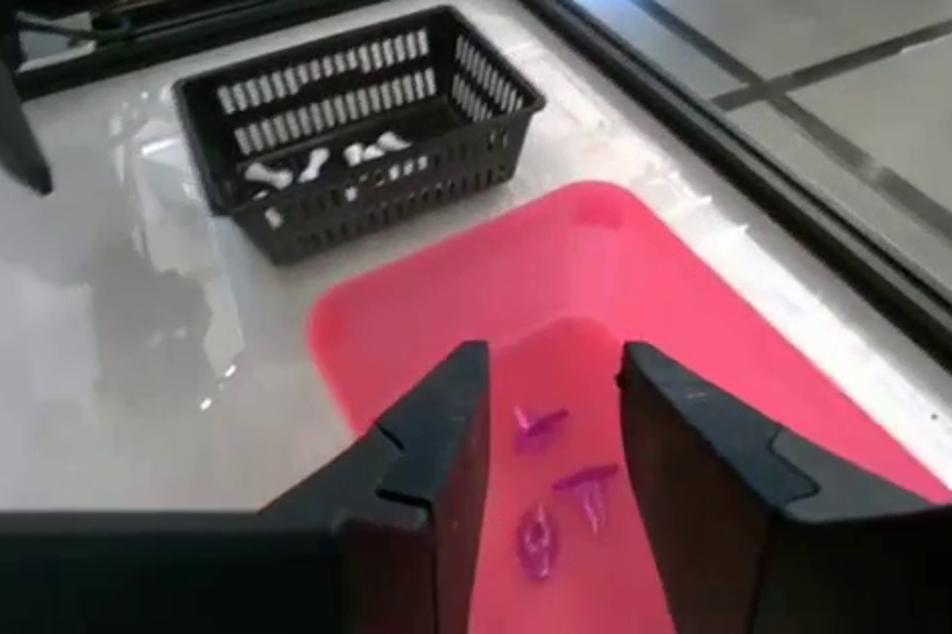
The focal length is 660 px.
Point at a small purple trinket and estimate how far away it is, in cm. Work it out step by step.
Pixel: (536, 532)
Opposite edges: (537, 504), (537, 580)
Size in pixels = 580 - 504 = 76 px
Physical size ≈ 2.5 cm
Depth = focal length × physical size / size in pixels = 660 × 2.5 / 76 = 21.7 cm
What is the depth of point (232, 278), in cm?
30.7
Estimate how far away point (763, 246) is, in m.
0.311
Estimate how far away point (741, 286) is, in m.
0.295
